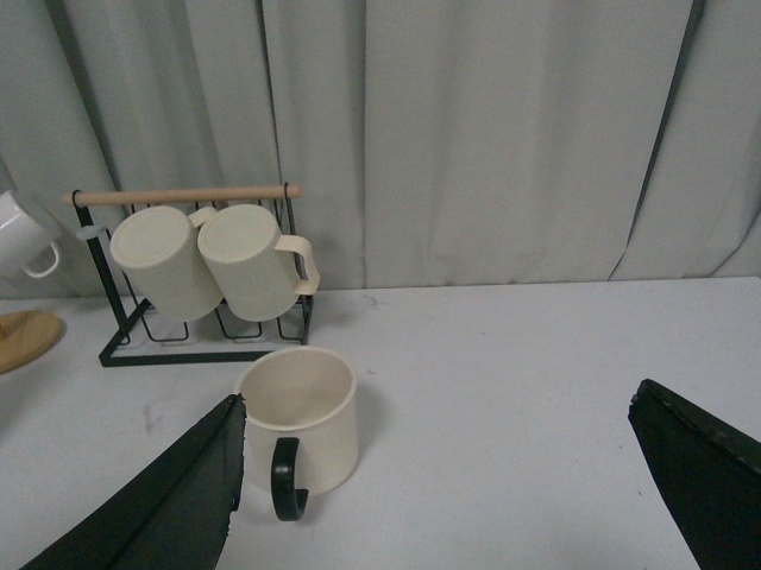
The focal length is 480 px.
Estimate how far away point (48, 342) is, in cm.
55.0
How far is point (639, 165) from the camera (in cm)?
54.3
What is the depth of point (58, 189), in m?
0.53
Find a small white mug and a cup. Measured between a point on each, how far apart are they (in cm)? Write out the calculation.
Small white mug: at (30, 232), depth ~ 49.1 cm
Cup: at (297, 391), depth ~ 42.0 cm
Difference in the image plane ~ 33.0 cm
Depth difference = 49.1 - 42.0 = 7.1 cm
Total distance = sqrt(difference in the image plane**2 + depth difference**2) = sqrt(33.0**2 + 7.1**2) = 33.8 cm
